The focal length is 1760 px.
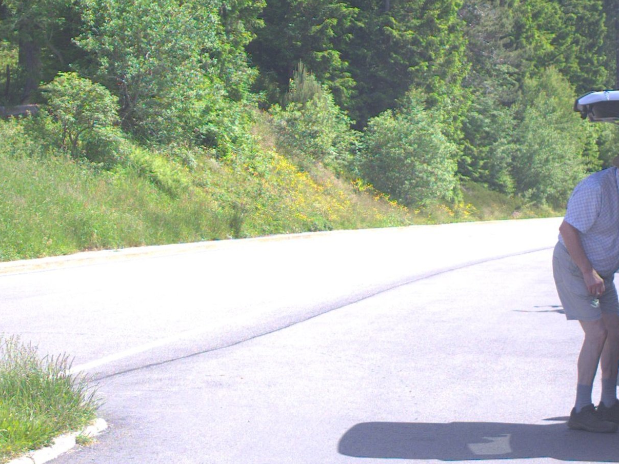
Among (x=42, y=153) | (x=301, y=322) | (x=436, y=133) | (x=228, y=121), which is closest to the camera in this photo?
(x=301, y=322)

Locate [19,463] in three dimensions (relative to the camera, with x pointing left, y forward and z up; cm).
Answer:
(142, 862, -113)

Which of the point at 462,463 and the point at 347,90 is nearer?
the point at 462,463

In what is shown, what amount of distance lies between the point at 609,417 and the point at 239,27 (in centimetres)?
5051

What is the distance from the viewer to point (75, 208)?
4042 centimetres

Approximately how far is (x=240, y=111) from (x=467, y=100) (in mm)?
22580

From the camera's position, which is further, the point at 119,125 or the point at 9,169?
the point at 119,125

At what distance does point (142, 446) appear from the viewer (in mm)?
9608

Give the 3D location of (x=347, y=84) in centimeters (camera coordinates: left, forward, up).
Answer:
(-167, 7723, 644)

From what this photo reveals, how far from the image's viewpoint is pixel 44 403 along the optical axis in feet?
31.6

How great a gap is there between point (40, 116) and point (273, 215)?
26.5 ft

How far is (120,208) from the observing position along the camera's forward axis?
4289 cm

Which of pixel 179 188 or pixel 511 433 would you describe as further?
pixel 179 188

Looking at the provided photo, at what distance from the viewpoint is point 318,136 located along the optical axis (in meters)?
65.3

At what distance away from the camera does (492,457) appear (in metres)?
9.44

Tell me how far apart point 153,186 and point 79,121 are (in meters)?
2.60

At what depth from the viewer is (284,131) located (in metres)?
65.8

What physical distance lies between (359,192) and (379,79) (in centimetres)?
1551

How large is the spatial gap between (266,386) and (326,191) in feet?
162

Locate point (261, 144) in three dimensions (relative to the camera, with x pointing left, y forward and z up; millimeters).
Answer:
(1606, 58845, 2914)

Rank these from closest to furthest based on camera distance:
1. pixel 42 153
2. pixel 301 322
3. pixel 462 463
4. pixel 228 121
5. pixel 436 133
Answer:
pixel 462 463
pixel 301 322
pixel 42 153
pixel 228 121
pixel 436 133

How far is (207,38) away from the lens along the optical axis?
5054cm

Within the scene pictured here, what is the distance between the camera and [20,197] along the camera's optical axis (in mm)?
39141
